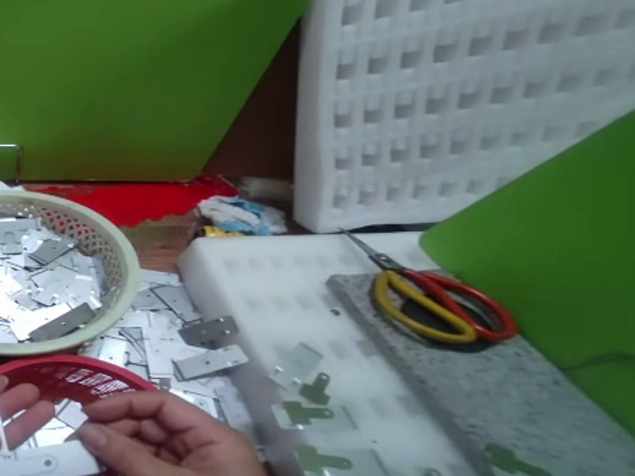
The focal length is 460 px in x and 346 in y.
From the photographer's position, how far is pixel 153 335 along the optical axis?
44.6 cm

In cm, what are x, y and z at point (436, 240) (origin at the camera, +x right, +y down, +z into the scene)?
(10.6, 0.4, 63.1)

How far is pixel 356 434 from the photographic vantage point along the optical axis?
41.8 cm

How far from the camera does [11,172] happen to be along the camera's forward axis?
1.615 feet

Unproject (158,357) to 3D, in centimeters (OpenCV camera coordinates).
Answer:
(-12.2, 14.9, 42.9)

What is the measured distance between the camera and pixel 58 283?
38.8cm

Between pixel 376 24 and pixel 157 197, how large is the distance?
1.035 feet

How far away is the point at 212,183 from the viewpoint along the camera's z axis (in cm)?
70.9

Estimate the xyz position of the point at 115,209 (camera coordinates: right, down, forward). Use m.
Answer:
(-0.224, -0.052, 0.586)

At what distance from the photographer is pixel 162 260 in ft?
1.783

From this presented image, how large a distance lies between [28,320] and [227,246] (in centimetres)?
24.5

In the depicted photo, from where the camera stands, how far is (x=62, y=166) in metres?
0.561

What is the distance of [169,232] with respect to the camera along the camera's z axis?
1.949 ft

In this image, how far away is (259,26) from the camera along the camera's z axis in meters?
0.515
